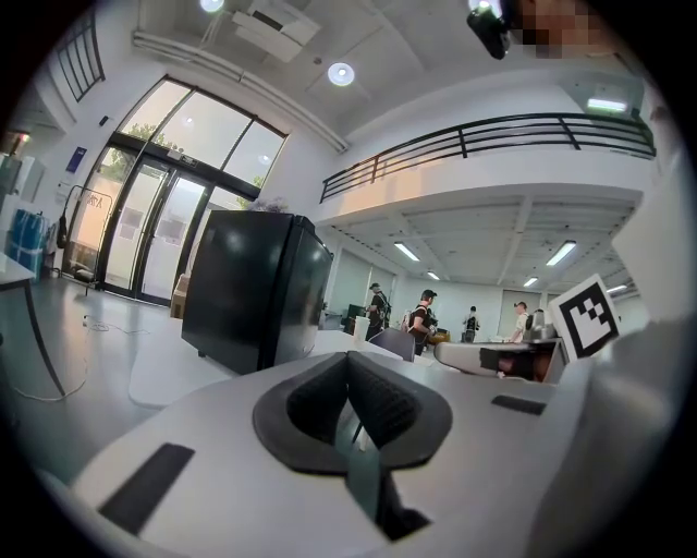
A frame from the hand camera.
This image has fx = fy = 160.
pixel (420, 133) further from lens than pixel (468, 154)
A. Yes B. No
A

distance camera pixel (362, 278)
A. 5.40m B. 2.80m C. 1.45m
A

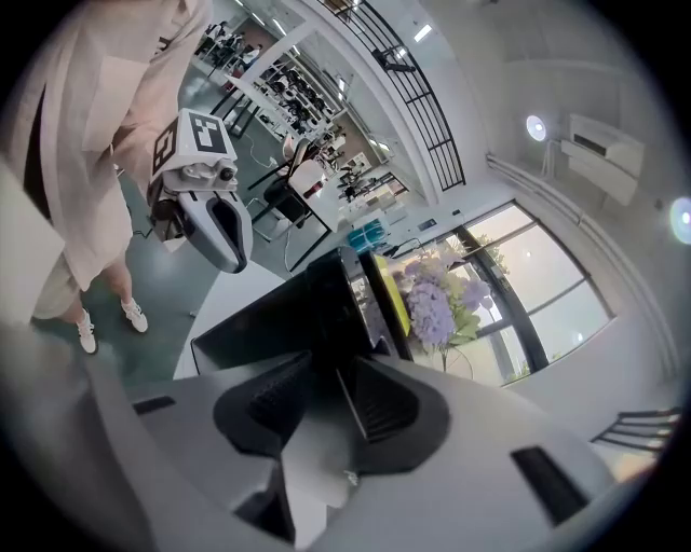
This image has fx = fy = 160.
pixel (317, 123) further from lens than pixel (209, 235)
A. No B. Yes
B

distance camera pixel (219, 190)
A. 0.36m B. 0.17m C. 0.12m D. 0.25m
B

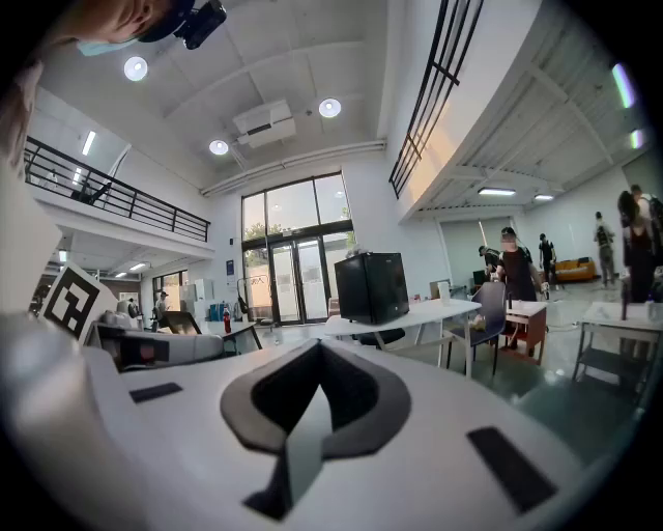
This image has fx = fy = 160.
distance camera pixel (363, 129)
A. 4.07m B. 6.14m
A

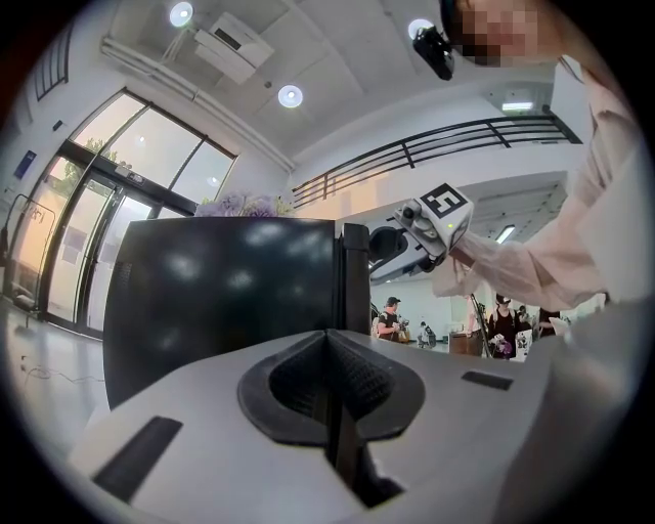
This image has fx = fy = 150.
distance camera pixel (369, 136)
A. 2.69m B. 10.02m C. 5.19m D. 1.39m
A

